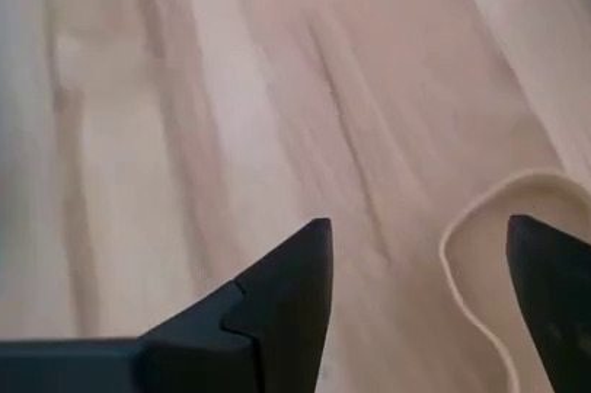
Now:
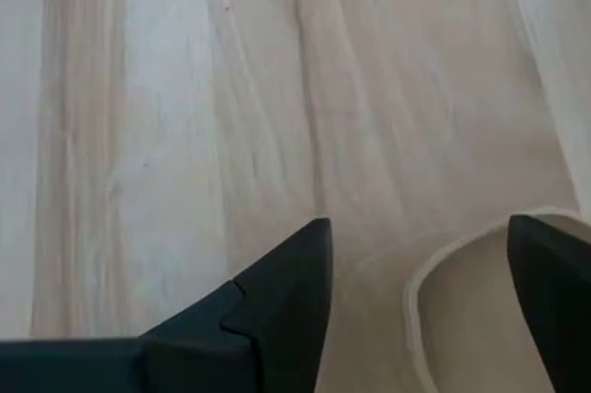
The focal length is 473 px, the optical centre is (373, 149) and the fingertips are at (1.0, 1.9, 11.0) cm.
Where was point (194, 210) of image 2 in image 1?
[285, 225]
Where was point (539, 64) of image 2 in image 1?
[510, 62]
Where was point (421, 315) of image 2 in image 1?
[454, 265]
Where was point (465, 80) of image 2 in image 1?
[456, 89]
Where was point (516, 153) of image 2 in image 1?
[505, 134]
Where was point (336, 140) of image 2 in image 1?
[372, 157]
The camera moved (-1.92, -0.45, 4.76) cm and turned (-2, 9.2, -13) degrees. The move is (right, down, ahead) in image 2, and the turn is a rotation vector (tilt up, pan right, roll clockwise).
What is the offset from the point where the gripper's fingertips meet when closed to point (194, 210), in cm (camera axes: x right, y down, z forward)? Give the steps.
Same point in image 1: (285, 225)
Lens distortion: small
Without the rotation = (285, 225) rotated by (2, -9.2, 13) degrees = (191, 180)
Parallax in y = 180 − 210 = -30 px
Pixels from centre = 180 − 149 = 31 px
Depth = (focal length × move down − pixels from centre × move ahead) ÷ parallax = (473 × (-0.45) − 31 × 4.76) ÷ (-30) = (-212.85 − 147.56) ÷ (-30) = -360.41 ÷ (-30) = 12.0 cm
Right of the camera = (x − centre x) × depth ÷ focal length = (194 − 373) × 12.0 ÷ 473 = -4.5 cm
Down from the camera = (y − centre y) × depth ÷ focal length = (210 − 149) × 12.0 ÷ 473 = 1.5 cm
From the fingertips = (right, down, depth) − fingertips = (-4.5, 1.5, 12.0) − (1.0, 1.9, 11.0) = (-5.5, -0.4, 1.0) cm
If I closed now, would that point be between the fingertips? no
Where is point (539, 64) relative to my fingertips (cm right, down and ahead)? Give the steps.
Same point in image 1: (510, 62)
Lens distortion: small
Without the rotation = (510, 62) rotated by (2, -9.2, 13) degrees = (449, 72)
Parallax in x = 449 − 539 = -90 px
Pixels from centre = 449 − 373 = 76 px
Depth = (focal length × move right − pixels from centre × move ahead) ÷ parallax = (473 × (-1.92) − 76 × 4.76) ÷ (-90) = (-908.16 − 361.76) ÷ (-90) = -1269.92 ÷ (-90) = 14.1 cm
Right of the camera = (x − centre x) × depth ÷ focal length = (539 − 373) × 14.1 ÷ 473 = 4.9 cm
Down from the camera = (y − centre y) × depth ÷ focal length = (64 − 149) × 14.1 ÷ 473 = -2.5 cm
From the fingertips = (right, down, depth) − fingertips = (4.9, -2.5, 14.1) − (1.0, 1.9, 11.0) = (3.9, -4.4, 3.1) cm
If I closed now, would that point be between the fingertips? no
